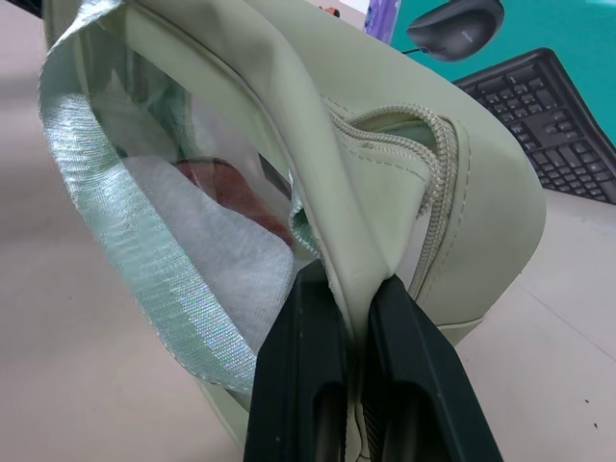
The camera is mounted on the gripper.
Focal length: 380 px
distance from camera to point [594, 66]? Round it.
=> 31 cm
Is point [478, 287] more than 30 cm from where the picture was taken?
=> No
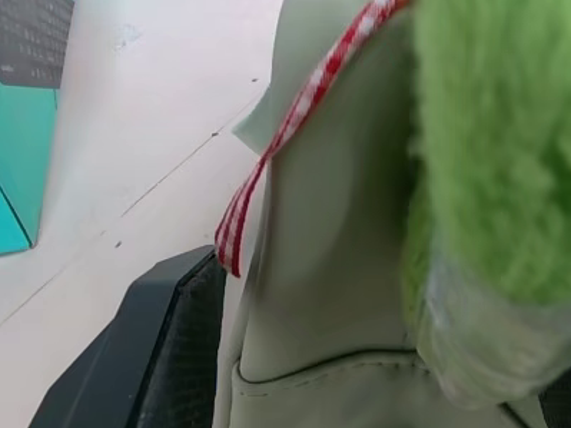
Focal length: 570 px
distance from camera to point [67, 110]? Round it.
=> 37 cm
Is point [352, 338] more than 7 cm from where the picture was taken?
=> Yes
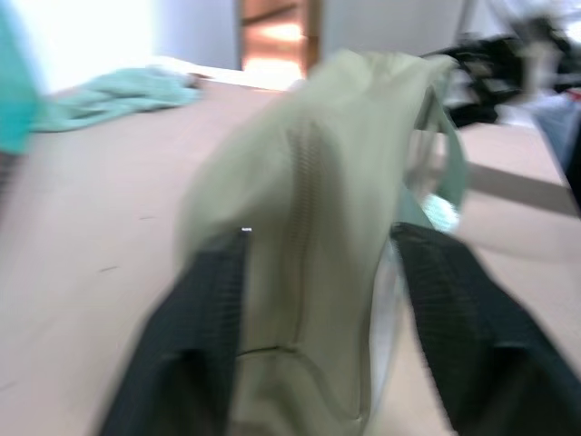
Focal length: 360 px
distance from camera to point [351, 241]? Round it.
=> 10 cm
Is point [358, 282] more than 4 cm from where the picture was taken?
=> Yes
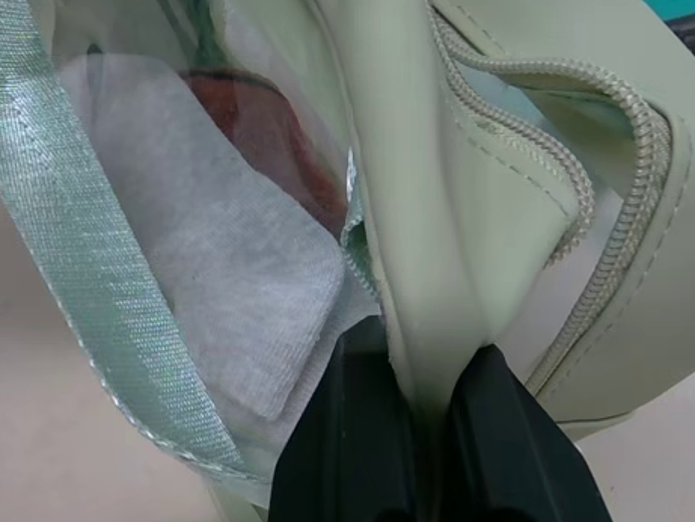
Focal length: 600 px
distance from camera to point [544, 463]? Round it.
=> 6 cm
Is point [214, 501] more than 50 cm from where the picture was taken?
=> No
